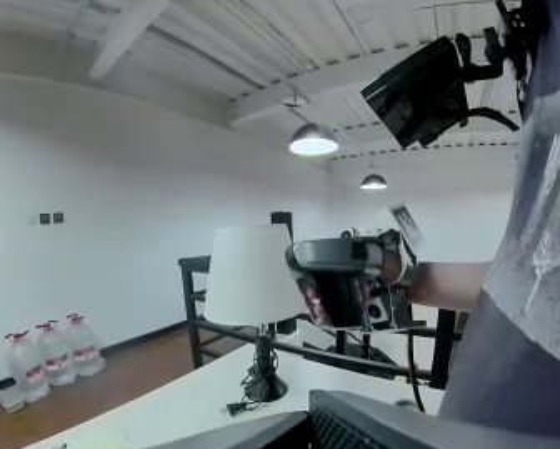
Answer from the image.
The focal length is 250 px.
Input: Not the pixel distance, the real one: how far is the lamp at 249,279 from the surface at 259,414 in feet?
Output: 0.9 ft
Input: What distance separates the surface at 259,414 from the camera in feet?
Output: 1.3 ft
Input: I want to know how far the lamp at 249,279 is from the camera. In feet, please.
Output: 1.4 ft
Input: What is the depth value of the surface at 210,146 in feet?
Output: 11.1 ft
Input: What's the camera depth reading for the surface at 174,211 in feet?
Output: 9.5 ft
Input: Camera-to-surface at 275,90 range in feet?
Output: 10.4 ft
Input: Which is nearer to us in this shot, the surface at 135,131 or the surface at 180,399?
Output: the surface at 180,399
